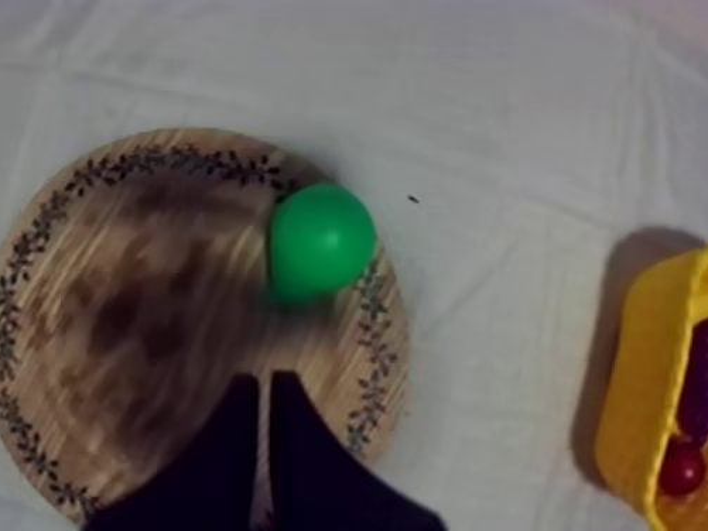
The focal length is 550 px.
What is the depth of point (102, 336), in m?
0.369
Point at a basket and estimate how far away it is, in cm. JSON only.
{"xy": [657, 410], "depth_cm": 28.4}
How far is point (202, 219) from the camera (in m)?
0.375
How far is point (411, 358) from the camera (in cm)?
37.5
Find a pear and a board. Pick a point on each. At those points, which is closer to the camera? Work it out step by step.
Pear: pixel (320, 240), depth ≈ 31.2 cm
Board: pixel (120, 325), depth ≈ 37.0 cm
Comparison: 31.2 < 37.0
Closer to the camera: pear
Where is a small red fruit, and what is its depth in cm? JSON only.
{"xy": [683, 468], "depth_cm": 34.4}
